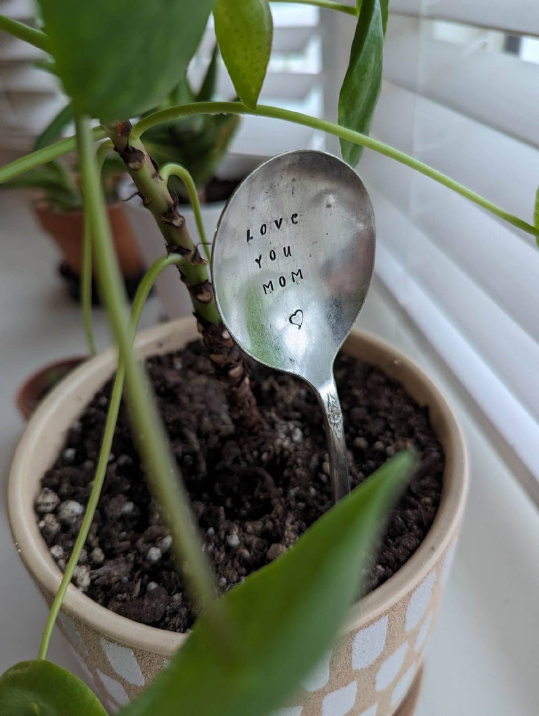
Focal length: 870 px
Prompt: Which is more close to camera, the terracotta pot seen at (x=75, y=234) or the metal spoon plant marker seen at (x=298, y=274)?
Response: metal spoon plant marker

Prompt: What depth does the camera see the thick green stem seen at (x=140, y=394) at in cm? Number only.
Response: 15.8

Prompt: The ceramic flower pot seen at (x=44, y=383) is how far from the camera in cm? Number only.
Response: 38.2

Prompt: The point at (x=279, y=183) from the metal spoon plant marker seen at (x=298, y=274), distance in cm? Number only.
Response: 2.7

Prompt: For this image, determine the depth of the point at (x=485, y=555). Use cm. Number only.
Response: 31.4

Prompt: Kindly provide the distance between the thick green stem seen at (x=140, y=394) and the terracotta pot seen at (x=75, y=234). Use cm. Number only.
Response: 31.1

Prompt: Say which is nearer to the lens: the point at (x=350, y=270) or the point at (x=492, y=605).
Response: point at (x=350, y=270)

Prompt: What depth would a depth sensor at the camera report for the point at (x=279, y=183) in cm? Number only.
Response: 22.8

